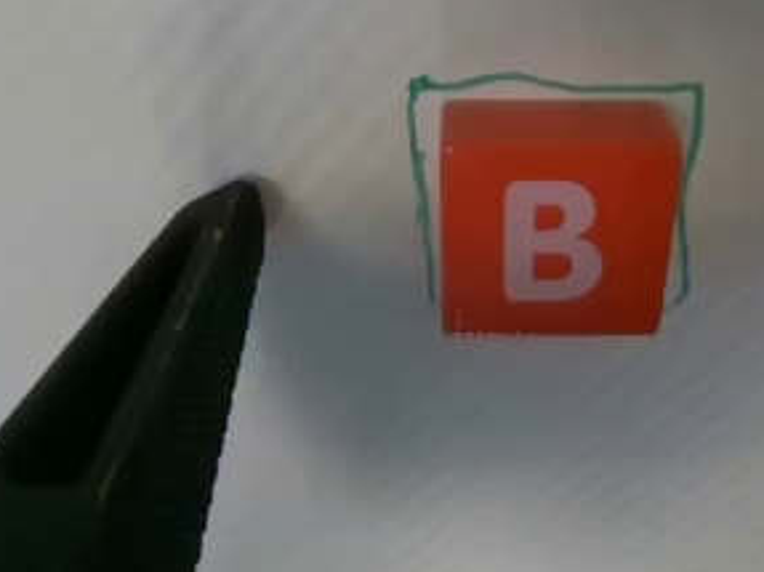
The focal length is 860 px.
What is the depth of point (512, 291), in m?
0.114
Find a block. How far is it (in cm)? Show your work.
Location: (563, 166)
Opposite edges: (440, 216), (674, 216)
Span in the image = 674 − 440 = 234 px
Real span ≈ 3.0 cm
Distance = focal length × real span / span in the image = 860 × 3.0 / 234 = 11.0 cm
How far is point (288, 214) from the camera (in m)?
0.124
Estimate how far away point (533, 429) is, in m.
0.146
